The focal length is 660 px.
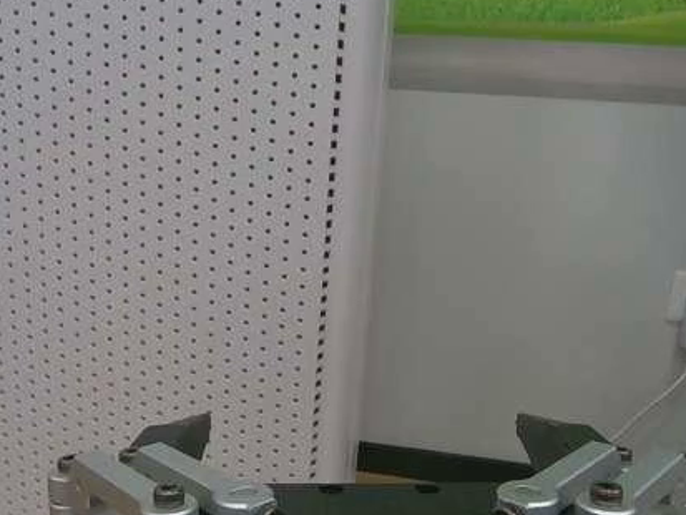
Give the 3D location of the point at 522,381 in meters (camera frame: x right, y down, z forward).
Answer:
(0.310, 0.215, 1.136)

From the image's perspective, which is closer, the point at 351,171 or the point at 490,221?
the point at 351,171

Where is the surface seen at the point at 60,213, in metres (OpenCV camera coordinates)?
(-0.267, -0.041, 0.612)

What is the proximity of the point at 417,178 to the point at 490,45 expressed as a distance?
9.22 inches

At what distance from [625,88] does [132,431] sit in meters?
0.86

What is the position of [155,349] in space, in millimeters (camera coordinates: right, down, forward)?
(-182, 90, 628)

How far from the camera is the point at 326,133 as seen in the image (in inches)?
22.29

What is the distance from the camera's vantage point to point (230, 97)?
569 millimetres

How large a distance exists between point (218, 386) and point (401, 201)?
1.861ft

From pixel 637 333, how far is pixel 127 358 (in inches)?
32.90

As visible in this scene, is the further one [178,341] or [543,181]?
[543,181]

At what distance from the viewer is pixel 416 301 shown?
3.727 ft

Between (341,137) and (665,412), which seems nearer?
(341,137)

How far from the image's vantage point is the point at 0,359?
65.4 cm

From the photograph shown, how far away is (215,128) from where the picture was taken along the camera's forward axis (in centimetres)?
57.7

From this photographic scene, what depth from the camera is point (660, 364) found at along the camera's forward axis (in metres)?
1.09

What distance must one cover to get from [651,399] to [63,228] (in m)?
0.97

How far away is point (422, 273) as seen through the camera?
3.688 ft

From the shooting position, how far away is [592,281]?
1084 mm

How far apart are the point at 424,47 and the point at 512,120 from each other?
0.18m

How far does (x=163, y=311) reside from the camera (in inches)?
24.35
